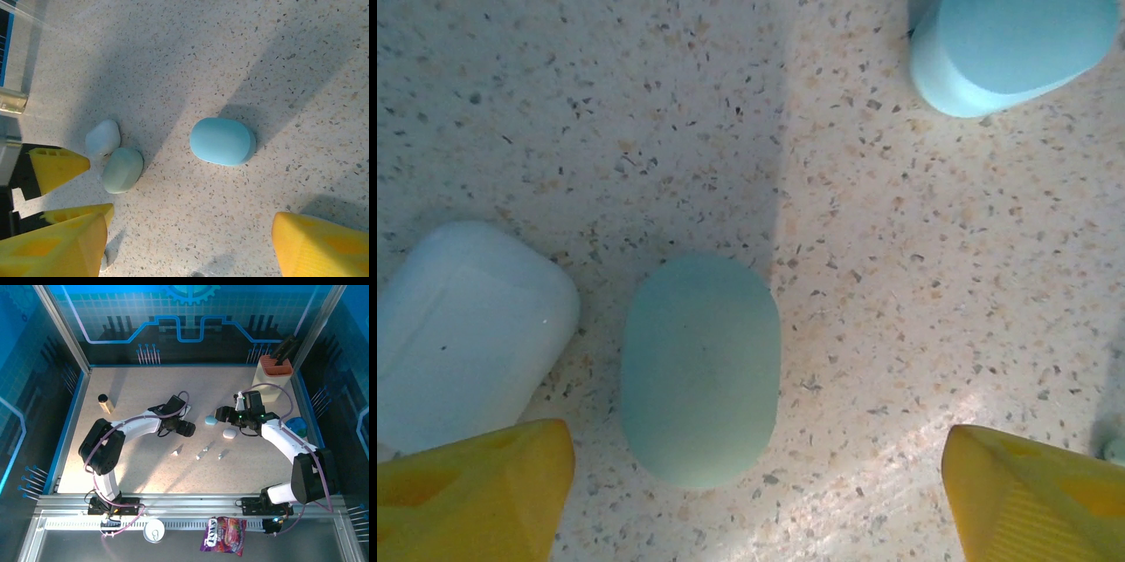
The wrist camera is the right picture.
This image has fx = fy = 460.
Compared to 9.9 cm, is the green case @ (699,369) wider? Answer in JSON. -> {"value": false}
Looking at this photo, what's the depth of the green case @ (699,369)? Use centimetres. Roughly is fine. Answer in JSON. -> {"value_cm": 11}
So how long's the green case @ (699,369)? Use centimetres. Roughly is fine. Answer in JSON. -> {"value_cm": 6}
